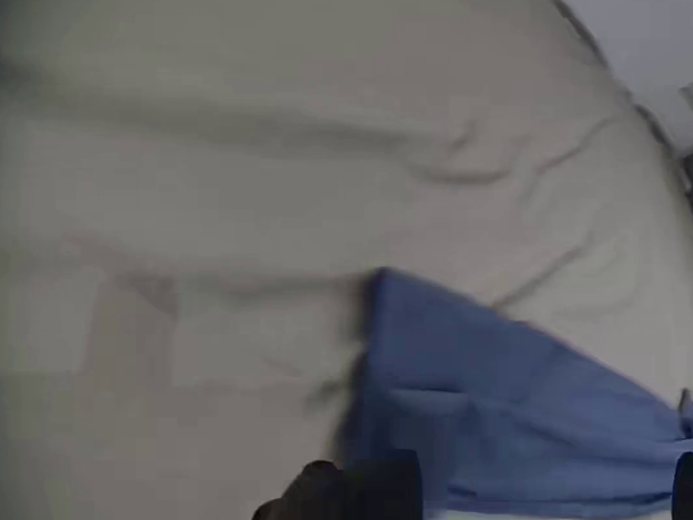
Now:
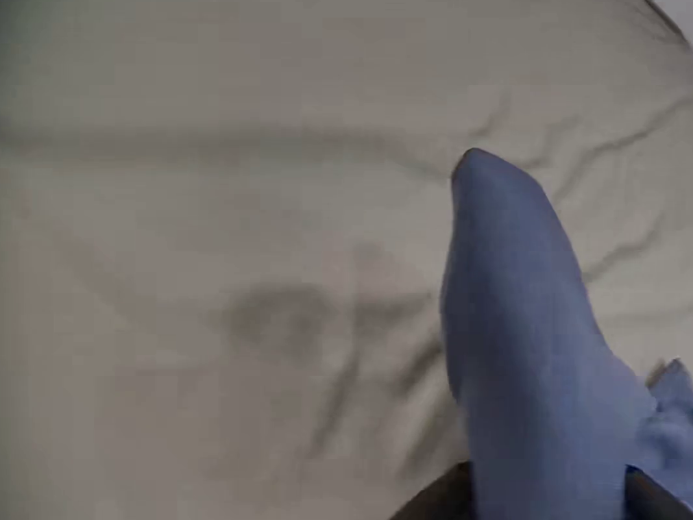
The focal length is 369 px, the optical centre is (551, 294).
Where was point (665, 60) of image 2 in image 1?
[590, 80]
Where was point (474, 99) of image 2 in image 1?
[451, 107]
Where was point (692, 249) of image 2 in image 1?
[614, 257]
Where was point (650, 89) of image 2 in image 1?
[580, 109]
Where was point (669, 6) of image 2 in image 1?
[597, 26]
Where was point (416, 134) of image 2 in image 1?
[410, 135]
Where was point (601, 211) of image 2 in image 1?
[549, 221]
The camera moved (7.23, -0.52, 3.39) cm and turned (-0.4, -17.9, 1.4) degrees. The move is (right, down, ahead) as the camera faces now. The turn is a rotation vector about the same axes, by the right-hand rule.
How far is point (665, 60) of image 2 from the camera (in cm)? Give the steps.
Match in image 1: (590, 80)
Lens distortion: too large to triangulate
Depth by eye ≈ 75.5 cm
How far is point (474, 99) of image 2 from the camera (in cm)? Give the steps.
Match in image 1: (451, 107)
Lens distortion: too large to triangulate
Depth by eye ≈ 30.2 cm
